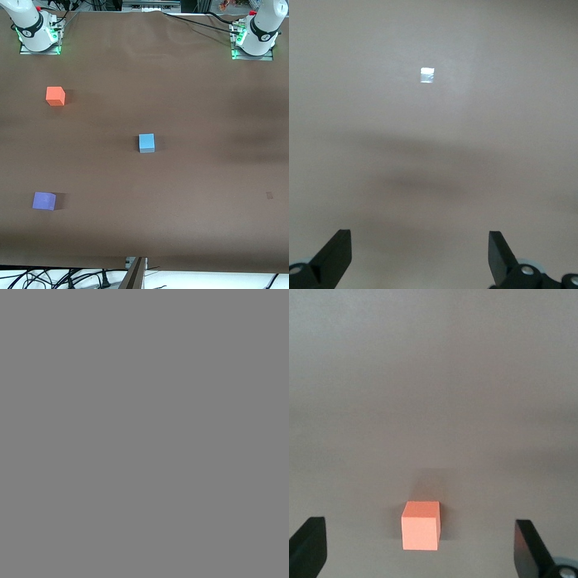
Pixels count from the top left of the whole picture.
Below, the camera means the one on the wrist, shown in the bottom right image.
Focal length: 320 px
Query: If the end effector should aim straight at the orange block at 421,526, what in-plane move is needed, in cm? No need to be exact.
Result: 2 to the left, 18 down
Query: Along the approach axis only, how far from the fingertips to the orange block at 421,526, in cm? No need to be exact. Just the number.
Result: 37
